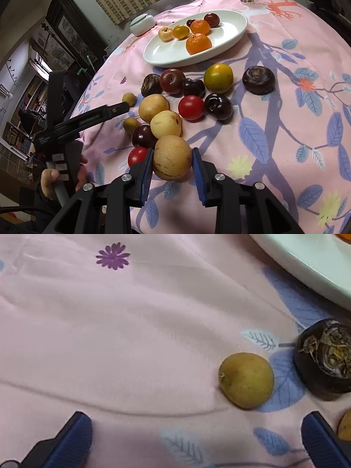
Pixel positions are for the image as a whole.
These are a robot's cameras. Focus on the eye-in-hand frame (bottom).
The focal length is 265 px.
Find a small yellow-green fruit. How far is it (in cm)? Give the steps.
Pixel: (246, 380)
Edge pixels: (246, 352), (246, 410)
Apparent size = 410 - 352 = 58 px
Real size: about 2.8 cm
Depth = focal length * real size / apparent size = 265 * 2.8 / 58 = 12.8 cm
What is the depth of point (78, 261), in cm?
16.9
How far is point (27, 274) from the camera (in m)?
0.155
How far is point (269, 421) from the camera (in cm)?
12.9
